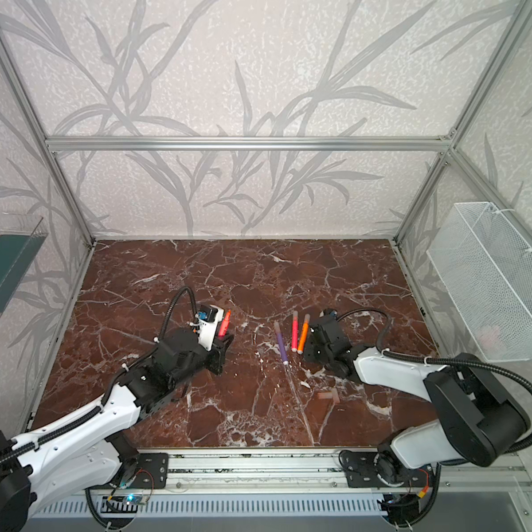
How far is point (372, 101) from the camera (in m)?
0.900
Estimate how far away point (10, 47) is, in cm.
78.5
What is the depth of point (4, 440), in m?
0.435
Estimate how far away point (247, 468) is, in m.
0.767
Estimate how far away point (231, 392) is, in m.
0.875
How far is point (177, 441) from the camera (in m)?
0.798
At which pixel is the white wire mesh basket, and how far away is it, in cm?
(510, 302), 64.2 cm
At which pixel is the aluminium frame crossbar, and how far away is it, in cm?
(202, 143), 97.5 cm
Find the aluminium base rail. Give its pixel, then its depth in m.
(218, 471), 0.766 m
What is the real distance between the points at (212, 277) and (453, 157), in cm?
82.9
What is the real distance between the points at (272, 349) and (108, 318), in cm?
51.7
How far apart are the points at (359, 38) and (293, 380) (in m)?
0.878
